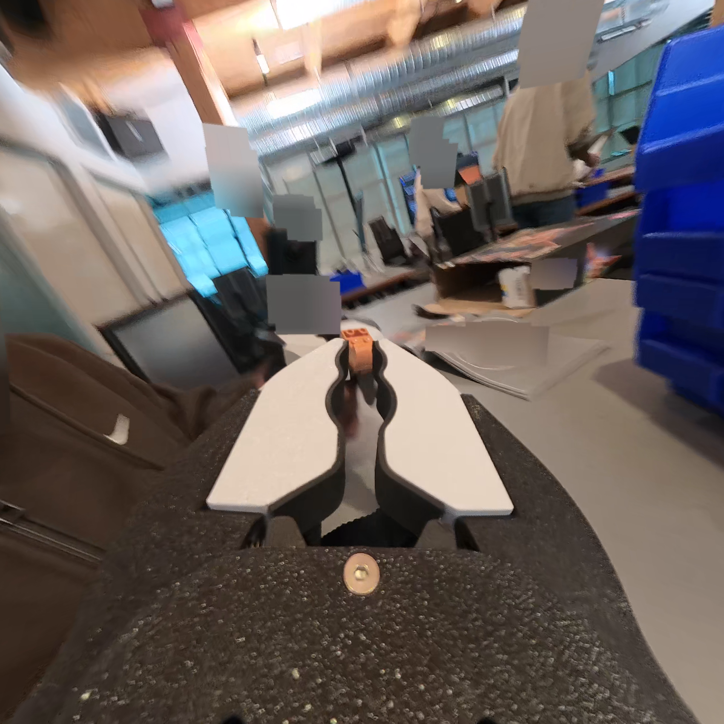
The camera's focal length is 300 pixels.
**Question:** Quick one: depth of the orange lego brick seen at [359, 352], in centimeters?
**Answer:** 16.1 cm

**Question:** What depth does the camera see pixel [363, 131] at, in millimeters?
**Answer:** 4960 mm

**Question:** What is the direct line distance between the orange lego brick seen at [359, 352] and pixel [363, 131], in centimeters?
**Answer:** 609.3 cm

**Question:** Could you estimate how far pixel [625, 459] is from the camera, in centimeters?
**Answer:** 20.3 cm

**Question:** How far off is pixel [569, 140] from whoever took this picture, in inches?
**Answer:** 63.6 in

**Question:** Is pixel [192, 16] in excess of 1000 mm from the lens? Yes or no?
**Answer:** Yes

